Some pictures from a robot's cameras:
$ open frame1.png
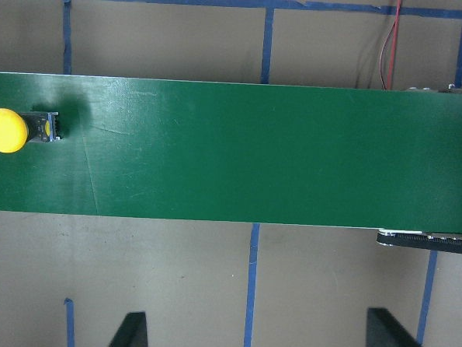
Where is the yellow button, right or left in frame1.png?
left
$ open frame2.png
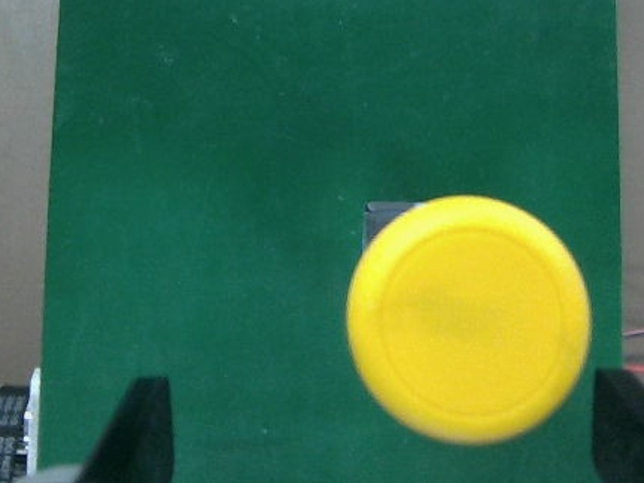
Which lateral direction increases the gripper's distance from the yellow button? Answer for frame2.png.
left
